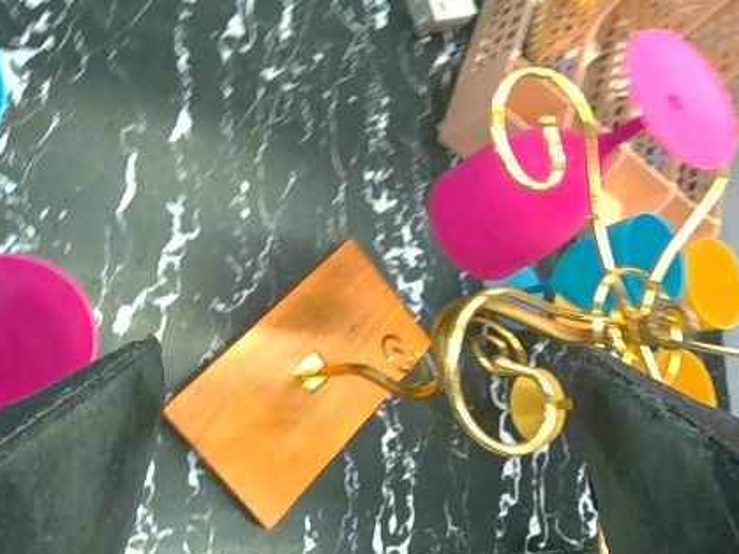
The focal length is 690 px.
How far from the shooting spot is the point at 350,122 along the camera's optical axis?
24.97 inches

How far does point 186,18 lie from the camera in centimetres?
56.7

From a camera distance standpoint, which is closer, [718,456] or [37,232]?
[718,456]

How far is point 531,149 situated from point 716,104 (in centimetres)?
10.0

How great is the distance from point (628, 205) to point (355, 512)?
460mm

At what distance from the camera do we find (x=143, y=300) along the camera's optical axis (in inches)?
19.92

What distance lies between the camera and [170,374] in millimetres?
505

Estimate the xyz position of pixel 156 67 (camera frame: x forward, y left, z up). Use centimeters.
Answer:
(54.5, 16.9, 16.5)

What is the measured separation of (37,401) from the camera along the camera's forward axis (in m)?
0.108

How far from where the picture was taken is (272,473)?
1.681ft

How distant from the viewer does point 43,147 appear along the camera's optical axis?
1.603 ft

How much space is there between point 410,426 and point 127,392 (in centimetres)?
49.7

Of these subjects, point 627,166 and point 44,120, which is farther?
point 627,166

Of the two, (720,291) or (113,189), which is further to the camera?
(720,291)

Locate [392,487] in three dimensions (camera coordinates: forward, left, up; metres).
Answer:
(0.587, -0.020, -0.179)

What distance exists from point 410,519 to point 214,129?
0.365 meters

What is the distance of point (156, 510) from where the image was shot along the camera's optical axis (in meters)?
0.483
